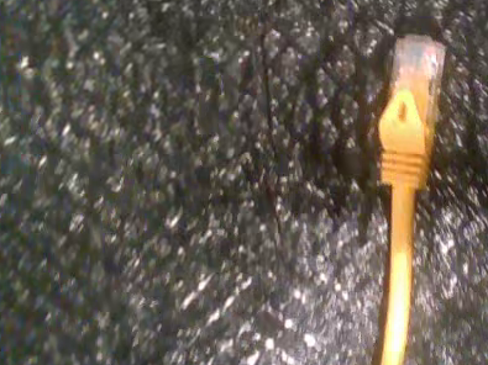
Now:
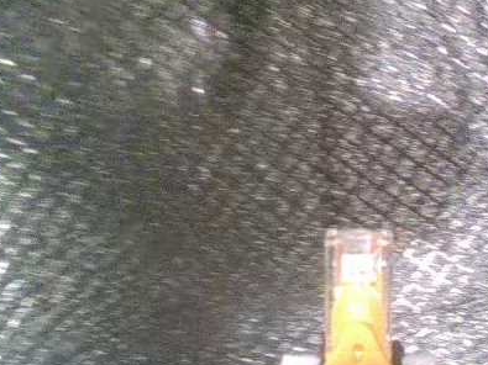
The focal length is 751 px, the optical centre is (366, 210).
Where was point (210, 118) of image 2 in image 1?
out of view
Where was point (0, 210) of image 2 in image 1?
out of view
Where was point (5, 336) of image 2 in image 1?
out of view
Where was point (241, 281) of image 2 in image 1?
out of view
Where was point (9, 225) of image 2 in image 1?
out of view
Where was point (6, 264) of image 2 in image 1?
out of view
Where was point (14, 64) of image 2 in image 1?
out of view
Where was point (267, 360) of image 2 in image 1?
out of view
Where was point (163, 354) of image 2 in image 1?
out of view
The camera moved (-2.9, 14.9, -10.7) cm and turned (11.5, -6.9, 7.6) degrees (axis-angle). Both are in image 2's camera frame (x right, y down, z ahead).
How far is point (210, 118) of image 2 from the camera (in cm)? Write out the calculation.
In image 1: out of view, so can't triangulate
Depth by eye ≈ 32.2 cm
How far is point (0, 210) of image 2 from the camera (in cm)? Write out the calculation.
In image 1: out of view, so can't triangulate
Depth by eye ≈ 33.0 cm
